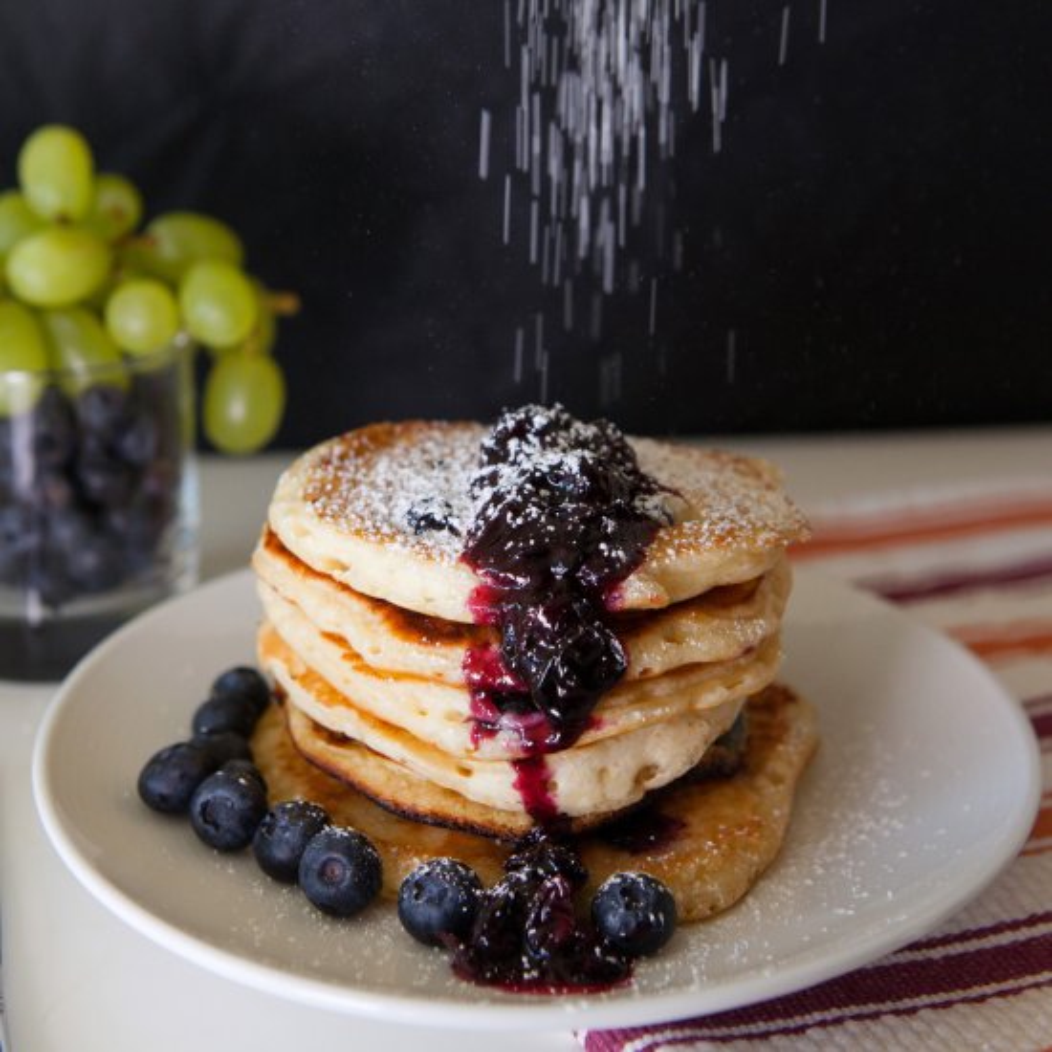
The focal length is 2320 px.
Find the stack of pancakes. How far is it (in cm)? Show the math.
Position in the image: (425, 632)
Edges: (261, 628), (777, 635)
Size in the image = sqrt((777 - 261)^2 + (635 - 628)^2) = 516 px
Real size ≈ 9.2 cm
Distance from the camera = focal length * real size / size in the image = 2320 * 9.2 / 516 = 41.4 cm
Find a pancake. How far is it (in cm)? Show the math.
Position in the image: (685, 808)
Edges: (272, 800), (789, 815)
Size in the image = sqrt((789 - 272)^2 + (815 - 800)^2) = 517 px
Real size ≈ 9.4 cm
Distance from the camera = focal length * real size / size in the image = 2320 * 9.4 / 517 = 42.2 cm
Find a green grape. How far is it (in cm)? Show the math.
Position in the image: (243, 402)
Edges: (234, 452), (251, 354)
Size in the image = sqrt((251 - 234)^2 + (452 - 354)^2) = 99 px
Real size ≈ 2.4 cm
Distance from the camera = focal length * real size / size in the image = 2320 * 2.4 / 99 = 56.2 cm
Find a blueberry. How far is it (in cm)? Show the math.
Position in the image: (438, 901)
Edges: (410, 934), (469, 867)
Size in the image = sqrt((469 - 410)^2 + (934 - 867)^2) = 89 px
Real size ≈ 1.5 cm
Distance from the camera = focal length * real size / size in the image = 2320 * 1.5 / 89 = 39.1 cm
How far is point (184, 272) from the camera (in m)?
0.54
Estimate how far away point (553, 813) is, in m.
0.41
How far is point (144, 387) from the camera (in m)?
0.53
